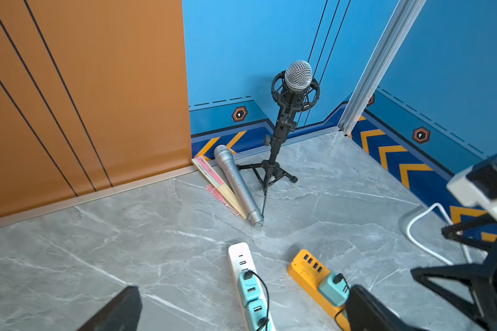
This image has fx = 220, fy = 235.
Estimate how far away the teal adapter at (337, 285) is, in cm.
36.4
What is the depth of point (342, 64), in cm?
63.4
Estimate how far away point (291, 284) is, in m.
0.418
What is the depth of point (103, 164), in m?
0.483
